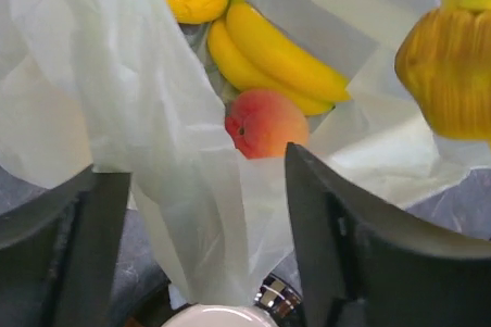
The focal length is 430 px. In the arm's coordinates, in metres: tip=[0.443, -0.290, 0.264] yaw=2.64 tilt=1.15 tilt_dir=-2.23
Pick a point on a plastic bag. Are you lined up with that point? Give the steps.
Plastic bag: pixel (80, 70)
Where the gripper would land if lowered straight down: (206, 154)
Offset right in the picture ~ -0.045 m
Offset up in the picture ~ 0.022 m
Picture right, in the arm's axes = (cos(yaw), sin(yaw)) = (cos(2.64), sin(2.64)) = (-0.877, 0.481)
Picture up, in the arm's axes = (-sin(yaw), cos(yaw)) = (-0.481, -0.877)
Move = offset right * picture right + offset up * picture up = -0.045 * (-0.877, 0.481) + 0.022 * (-0.481, -0.877) = (0.029, -0.041) m
Target = tip + move = (0.443, -0.290) + (0.029, -0.041) = (0.472, -0.331) m
Length of the move = sqrt(0.029**2 + (-0.041)**2) = 0.050 m
Lined up (within 0.02 m)? 0.050 >= 0.02, so no
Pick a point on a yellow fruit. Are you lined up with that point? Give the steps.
Yellow fruit: pixel (235, 67)
Where the gripper would land if lowered straight down: (206, 154)
Offset right in the picture ~ 0.104 m
Offset up in the picture ~ 0.113 m
Picture right, in the arm's axes = (cos(yaw), sin(yaw)) = (cos(2.64), sin(2.64)) = (-0.877, 0.481)
Picture up, in the arm's axes = (-sin(yaw), cos(yaw)) = (-0.481, -0.877)
Move = offset right * picture right + offset up * picture up = 0.104 * (-0.877, 0.481) + 0.113 * (-0.481, -0.877) = (-0.146, -0.049) m
Target = tip + move = (0.443, -0.290) + (-0.146, -0.049) = (0.297, -0.339) m
Length of the move = sqrt((-0.146)**2 + (-0.049)**2) = 0.154 m
Lined up (within 0.02 m)? 0.154 >= 0.02, so no
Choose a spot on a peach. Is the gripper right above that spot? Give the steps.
Peach: pixel (264, 121)
Where the gripper would land if lowered straight down: (206, 154)
Offset right in the picture ~ 0.120 m
Offset up in the picture ~ 0.057 m
Picture right, in the arm's axes = (cos(yaw), sin(yaw)) = (cos(2.64), sin(2.64)) = (-0.877, 0.481)
Picture up, in the arm's axes = (-sin(yaw), cos(yaw)) = (-0.481, -0.877)
Move = offset right * picture right + offset up * picture up = 0.120 * (-0.877, 0.481) + 0.057 * (-0.481, -0.877) = (-0.133, 0.008) m
Target = tip + move = (0.443, -0.290) + (-0.133, 0.008) = (0.310, -0.282) m
Length of the move = sqrt((-0.133)**2 + 0.008**2) = 0.133 m
Lined up (within 0.02 m)? 0.133 >= 0.02, so no
